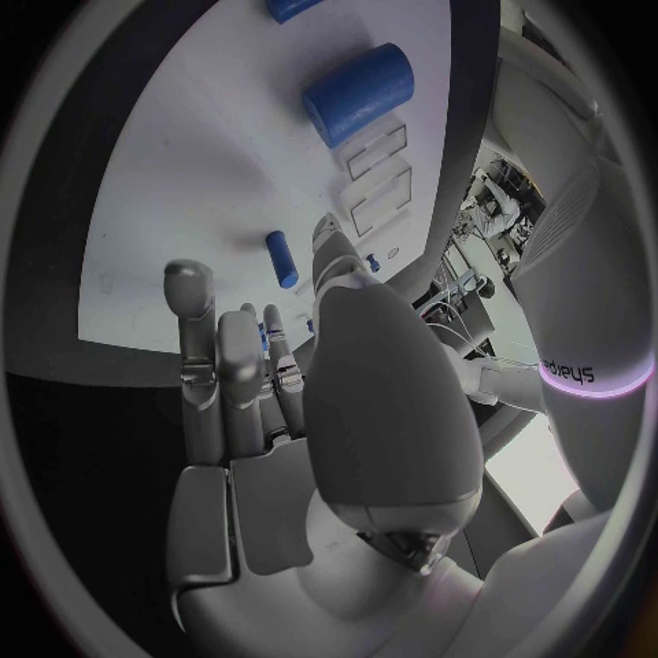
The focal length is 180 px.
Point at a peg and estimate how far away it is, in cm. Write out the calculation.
Pixel: (280, 259)
Opposite edges: (272, 232), (290, 286)
Apparent size = √((290 - 272)² + (286 - 232)²) = 57 px
Actual size ≈ 3.8 cm
Depth = focal length · actual size / apparent size = 180 · 3.8 / 57 = 12.0 cm
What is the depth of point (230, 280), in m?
0.15
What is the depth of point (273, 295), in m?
0.21
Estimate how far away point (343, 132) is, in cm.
7.7
